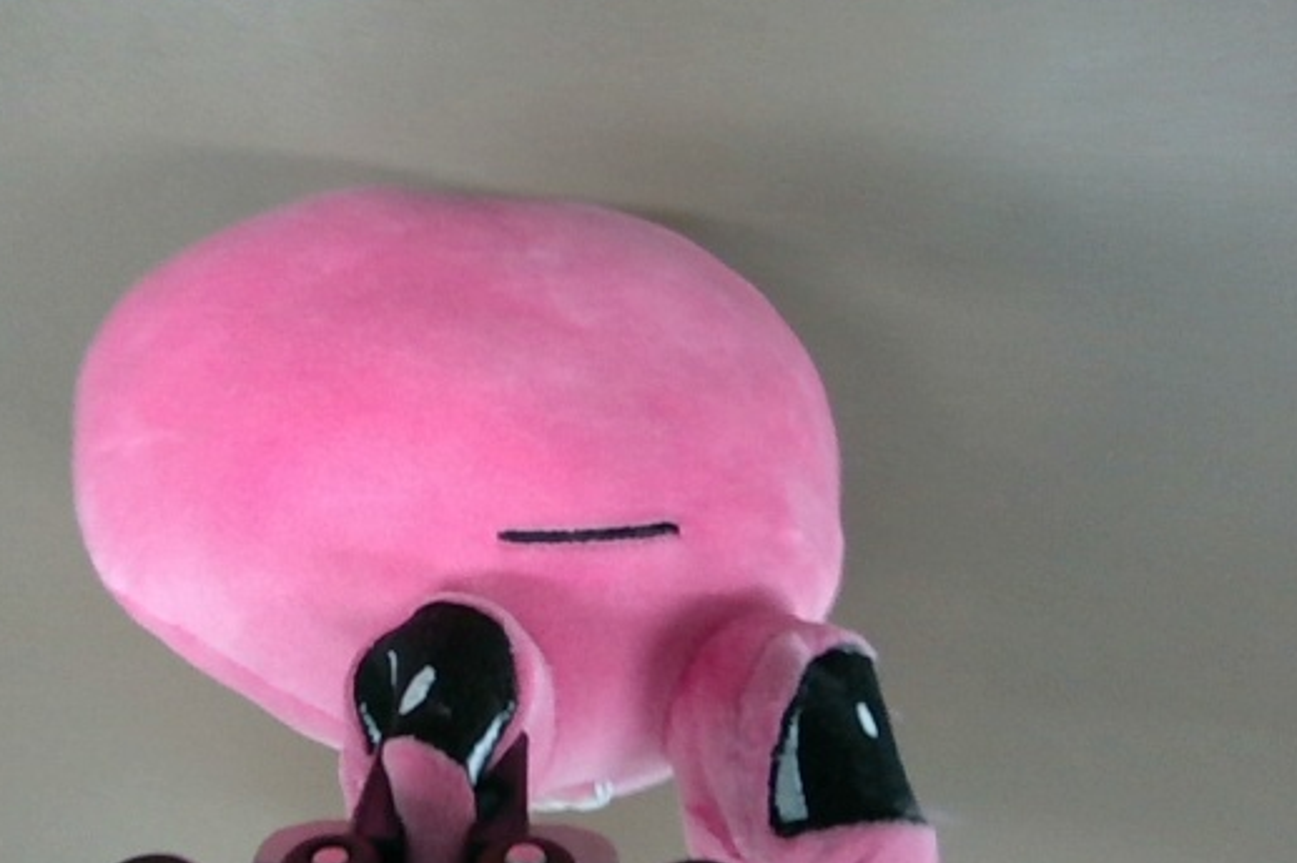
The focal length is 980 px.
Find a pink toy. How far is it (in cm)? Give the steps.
Pixel: (457, 475)
Opposite edges: (209, 672), (837, 517)
Span in the image = √((837 − 209)² + (672 − 517)²) = 647 px
Actual span ≈ 15.9 cm
Distance = focal length × actual span / span in the image = 980 × 15.9 / 647 = 24.1 cm
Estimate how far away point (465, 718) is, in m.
0.139
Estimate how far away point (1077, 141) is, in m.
0.324
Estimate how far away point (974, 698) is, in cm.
40.8
